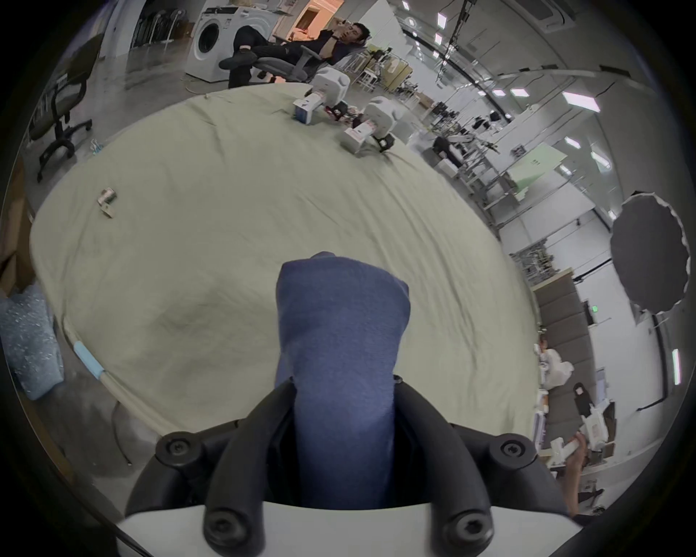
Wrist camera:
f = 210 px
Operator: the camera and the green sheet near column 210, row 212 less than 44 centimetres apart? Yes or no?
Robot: yes
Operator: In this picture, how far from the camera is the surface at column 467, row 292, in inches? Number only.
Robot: 19.4
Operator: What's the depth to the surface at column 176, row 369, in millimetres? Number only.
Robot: 146
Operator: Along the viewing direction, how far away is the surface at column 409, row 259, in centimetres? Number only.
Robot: 40.7
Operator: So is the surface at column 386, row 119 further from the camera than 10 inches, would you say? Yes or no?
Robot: yes
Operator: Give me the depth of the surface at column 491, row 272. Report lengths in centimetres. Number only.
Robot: 68.1
